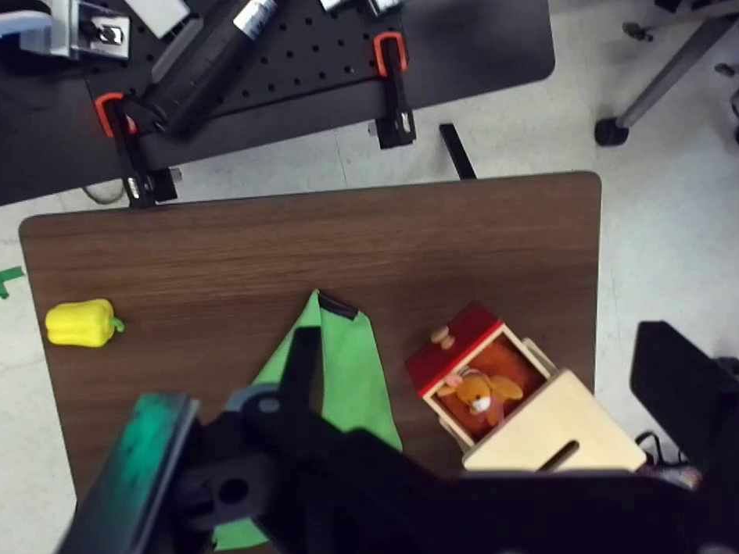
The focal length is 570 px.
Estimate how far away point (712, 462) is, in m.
0.09
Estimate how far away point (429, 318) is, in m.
0.66
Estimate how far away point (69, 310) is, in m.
0.58
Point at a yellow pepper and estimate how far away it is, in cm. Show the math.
Position in the image: (81, 323)
Edges: (80, 301), (87, 348)
Apparent span = √((87 − 80)² + (348 − 301)²) = 48 px
Actual span ≈ 4.9 cm
Distance = focal length × actual span / apparent span = 570 × 4.9 / 48 = 58.2 cm
